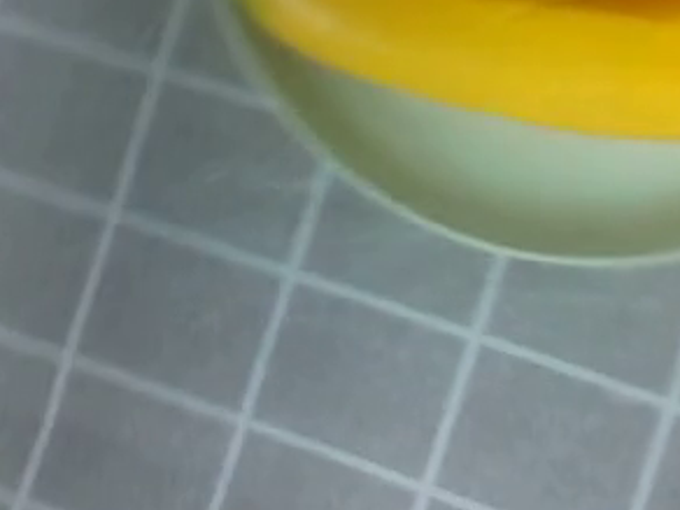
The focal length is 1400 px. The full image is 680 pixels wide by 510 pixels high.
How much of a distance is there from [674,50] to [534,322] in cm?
8.3

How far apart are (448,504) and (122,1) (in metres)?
0.156

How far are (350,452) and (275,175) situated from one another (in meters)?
0.073

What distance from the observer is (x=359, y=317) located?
1.176ft

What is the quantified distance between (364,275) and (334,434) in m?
0.041

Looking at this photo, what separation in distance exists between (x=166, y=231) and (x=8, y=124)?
53 millimetres

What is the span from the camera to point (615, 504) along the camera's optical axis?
34.9cm

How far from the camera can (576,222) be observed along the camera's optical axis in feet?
1.118

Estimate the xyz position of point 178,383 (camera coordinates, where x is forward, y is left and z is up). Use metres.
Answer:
(0.370, 0.042, -0.033)

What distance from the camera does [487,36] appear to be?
1.018 feet

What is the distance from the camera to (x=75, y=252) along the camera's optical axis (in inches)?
14.75

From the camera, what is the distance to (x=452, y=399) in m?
0.355

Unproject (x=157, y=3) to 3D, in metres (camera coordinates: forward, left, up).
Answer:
(0.367, 0.048, 0.066)

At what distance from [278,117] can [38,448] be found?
0.109 m

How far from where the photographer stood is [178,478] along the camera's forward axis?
1.218 feet

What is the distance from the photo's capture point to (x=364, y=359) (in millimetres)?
359

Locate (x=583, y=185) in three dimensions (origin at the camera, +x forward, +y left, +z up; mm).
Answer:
(341, -60, 17)

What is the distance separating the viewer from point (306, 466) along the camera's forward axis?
1.193 ft
